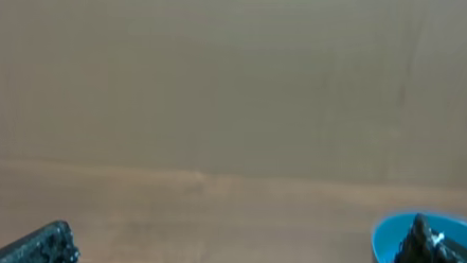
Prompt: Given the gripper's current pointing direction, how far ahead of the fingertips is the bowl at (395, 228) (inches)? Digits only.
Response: 9.9

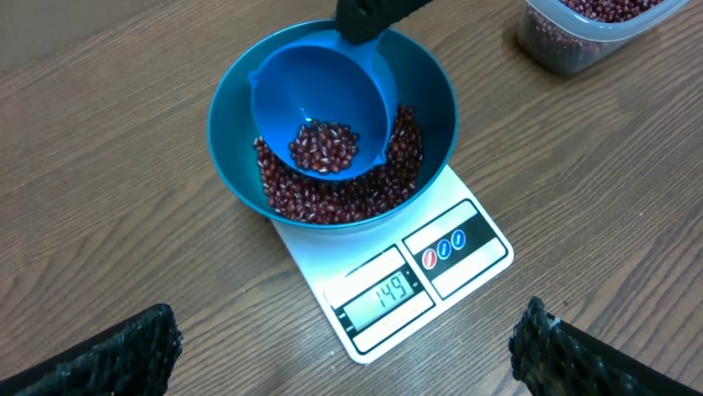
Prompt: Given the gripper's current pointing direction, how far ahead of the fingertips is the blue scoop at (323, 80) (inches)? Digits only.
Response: 5.5

